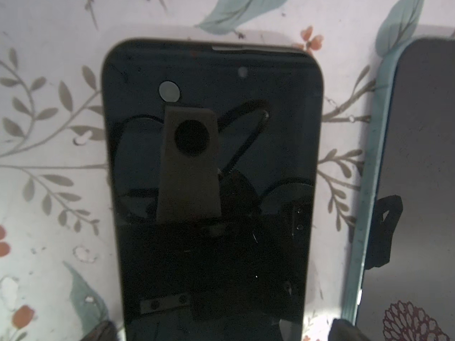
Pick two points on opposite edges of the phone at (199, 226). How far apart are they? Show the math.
True span ≈ 7.1 cm
Edge pixels: (116, 224), (310, 230)
Span in the image = √((310 - 116)² + (230 - 224)²) = 194 px
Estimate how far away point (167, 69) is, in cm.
7.5
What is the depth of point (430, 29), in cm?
9.3
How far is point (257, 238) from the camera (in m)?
0.091
